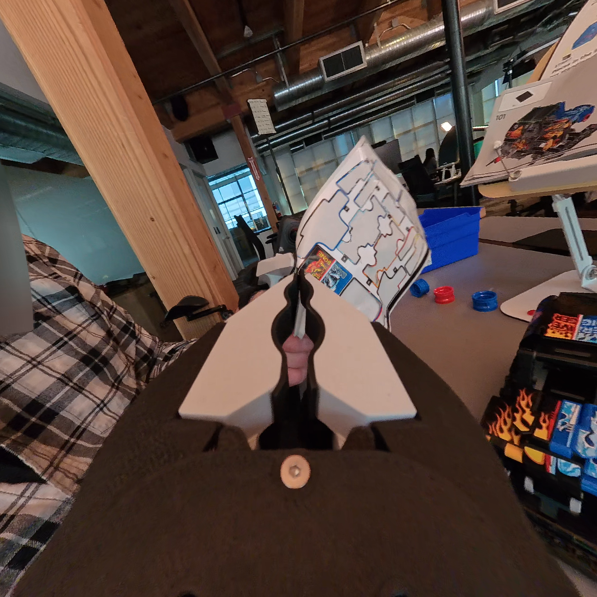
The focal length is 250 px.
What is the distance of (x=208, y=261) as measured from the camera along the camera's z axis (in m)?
0.762

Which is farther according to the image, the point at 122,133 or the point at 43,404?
the point at 122,133

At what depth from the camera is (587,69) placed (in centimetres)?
27.0

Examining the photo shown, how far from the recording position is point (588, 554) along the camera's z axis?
132mm

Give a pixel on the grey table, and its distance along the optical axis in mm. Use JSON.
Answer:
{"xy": [452, 290], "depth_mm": 421}

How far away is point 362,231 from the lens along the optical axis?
15.9 centimetres

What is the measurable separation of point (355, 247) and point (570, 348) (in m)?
0.162

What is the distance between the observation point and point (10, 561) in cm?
15.3

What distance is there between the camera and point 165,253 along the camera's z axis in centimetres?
71.2

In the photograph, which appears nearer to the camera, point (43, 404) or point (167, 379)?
point (167, 379)

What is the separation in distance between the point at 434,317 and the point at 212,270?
61.5 centimetres

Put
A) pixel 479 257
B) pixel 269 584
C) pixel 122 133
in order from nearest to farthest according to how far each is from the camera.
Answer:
pixel 269 584, pixel 479 257, pixel 122 133

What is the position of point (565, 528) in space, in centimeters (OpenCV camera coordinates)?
(15.2, 13.2, 14.3)

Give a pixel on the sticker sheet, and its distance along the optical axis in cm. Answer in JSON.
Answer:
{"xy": [361, 248], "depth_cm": 15.9}

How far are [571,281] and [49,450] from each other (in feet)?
2.072

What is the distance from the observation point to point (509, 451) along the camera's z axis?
0.157m

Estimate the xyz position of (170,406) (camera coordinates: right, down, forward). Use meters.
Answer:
(-0.033, 0.028, 0.065)

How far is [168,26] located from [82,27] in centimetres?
388.8

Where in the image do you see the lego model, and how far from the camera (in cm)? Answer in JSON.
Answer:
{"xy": [549, 403], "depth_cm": 16.1}

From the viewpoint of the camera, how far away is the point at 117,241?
2580mm
